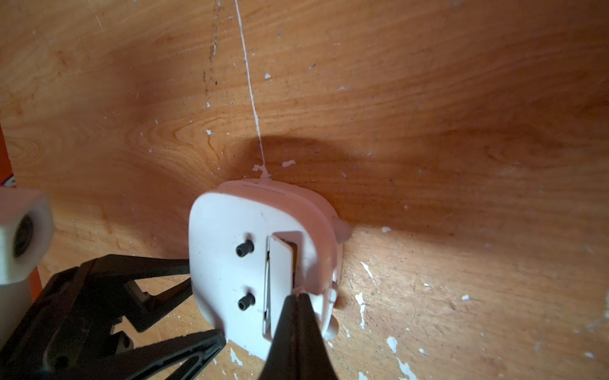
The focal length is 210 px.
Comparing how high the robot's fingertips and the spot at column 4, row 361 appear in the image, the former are higher.
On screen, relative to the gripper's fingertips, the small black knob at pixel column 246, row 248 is higher.
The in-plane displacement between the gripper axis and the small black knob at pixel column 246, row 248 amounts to 0.027 m left and 0.014 m up.
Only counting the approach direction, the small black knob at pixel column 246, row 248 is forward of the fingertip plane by 0.019 m.
